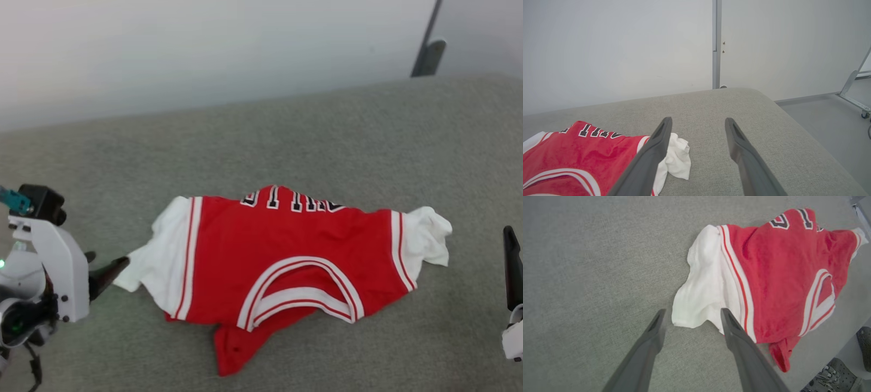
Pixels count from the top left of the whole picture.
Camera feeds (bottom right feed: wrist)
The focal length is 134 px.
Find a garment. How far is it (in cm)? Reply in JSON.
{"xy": [781, 277], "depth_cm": 16.8}
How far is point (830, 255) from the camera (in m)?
0.216
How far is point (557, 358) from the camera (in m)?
0.130
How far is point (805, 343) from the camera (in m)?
0.219
